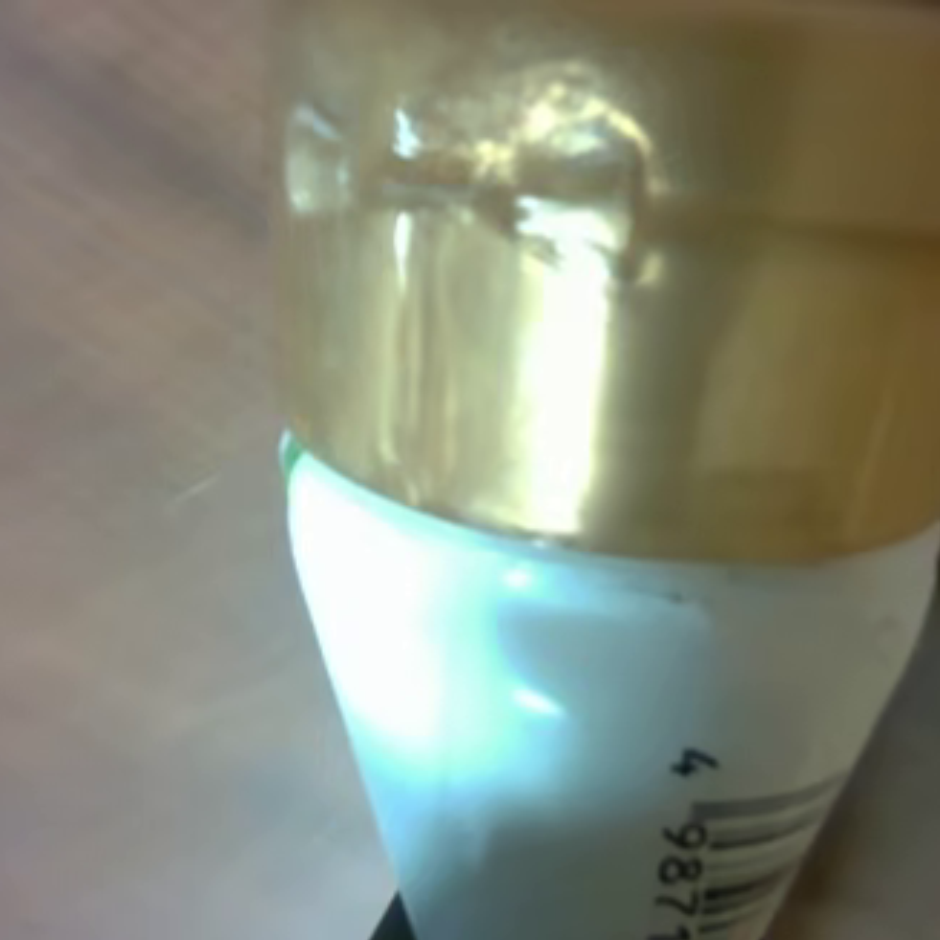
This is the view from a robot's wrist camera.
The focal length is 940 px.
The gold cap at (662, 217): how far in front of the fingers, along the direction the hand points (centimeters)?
Approx. 1.9 centimeters
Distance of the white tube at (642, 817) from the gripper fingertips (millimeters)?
Approx. 22 millimeters
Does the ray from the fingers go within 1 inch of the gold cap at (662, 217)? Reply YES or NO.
NO
